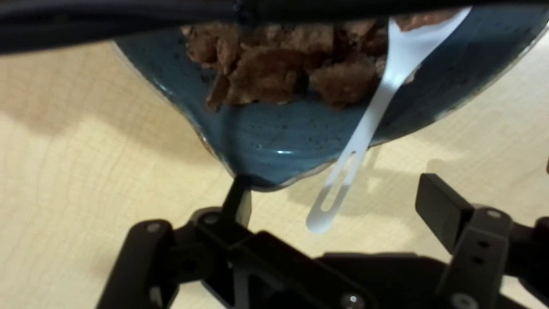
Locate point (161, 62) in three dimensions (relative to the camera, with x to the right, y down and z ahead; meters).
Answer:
(-0.052, -0.041, 0.141)

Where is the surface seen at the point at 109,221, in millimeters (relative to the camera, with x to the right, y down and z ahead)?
(-143, 57, 269)

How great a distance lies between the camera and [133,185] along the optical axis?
0.24 meters

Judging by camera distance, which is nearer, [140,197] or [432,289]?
[432,289]

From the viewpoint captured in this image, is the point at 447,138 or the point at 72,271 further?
the point at 72,271

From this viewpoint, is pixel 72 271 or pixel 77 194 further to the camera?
pixel 72 271

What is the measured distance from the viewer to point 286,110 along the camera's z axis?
16.4 centimetres

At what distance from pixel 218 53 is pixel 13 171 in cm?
21.0

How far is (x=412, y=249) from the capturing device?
259 mm

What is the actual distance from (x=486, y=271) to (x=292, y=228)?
0.18m

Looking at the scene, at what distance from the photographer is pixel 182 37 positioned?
5.55 inches

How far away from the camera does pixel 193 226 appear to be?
0.382ft

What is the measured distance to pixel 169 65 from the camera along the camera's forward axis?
142 millimetres

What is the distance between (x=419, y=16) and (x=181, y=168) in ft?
0.57

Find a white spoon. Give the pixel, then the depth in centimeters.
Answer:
[374, 112], 15.9 centimeters

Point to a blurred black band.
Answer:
(274, 13)

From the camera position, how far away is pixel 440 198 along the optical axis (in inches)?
5.45

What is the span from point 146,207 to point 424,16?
9.05 inches

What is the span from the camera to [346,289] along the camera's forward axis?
73 millimetres
